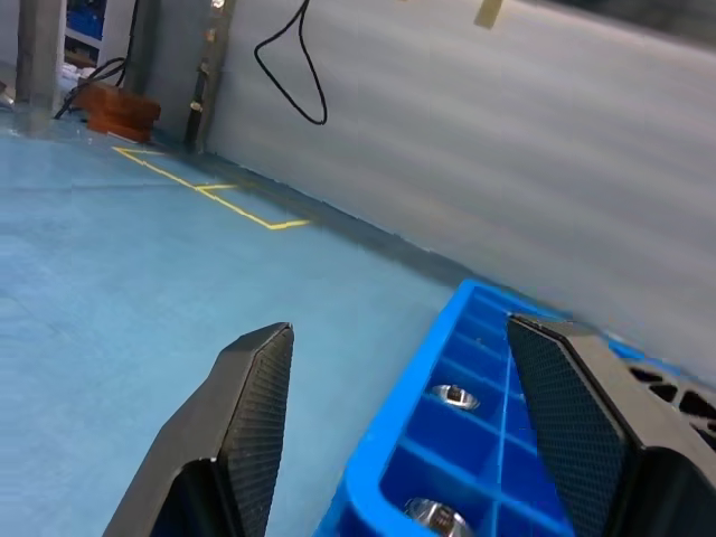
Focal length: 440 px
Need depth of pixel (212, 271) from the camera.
0.379 m
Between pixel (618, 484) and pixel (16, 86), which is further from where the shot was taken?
pixel (16, 86)
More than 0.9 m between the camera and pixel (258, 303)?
no
